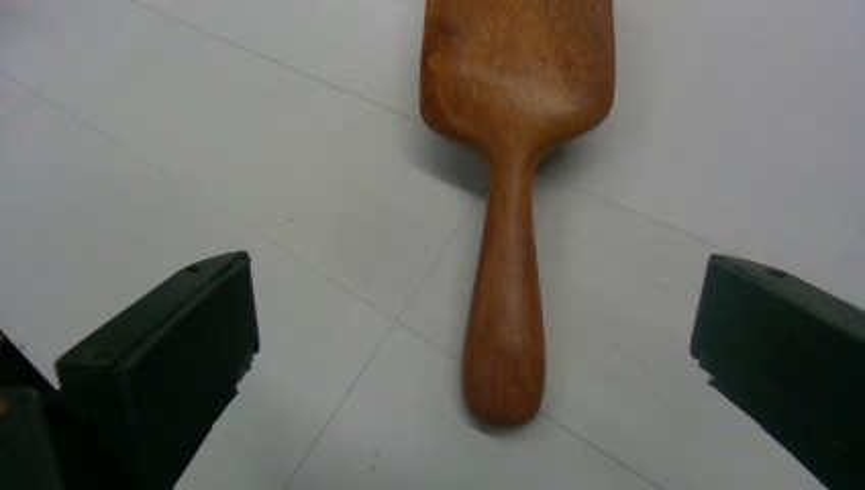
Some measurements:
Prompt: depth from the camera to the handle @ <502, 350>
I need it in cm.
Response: approximately 15.5 centimetres

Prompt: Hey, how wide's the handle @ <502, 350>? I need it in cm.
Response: approximately 2.4 centimetres

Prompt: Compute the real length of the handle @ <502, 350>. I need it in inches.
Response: approximately 3.9 inches

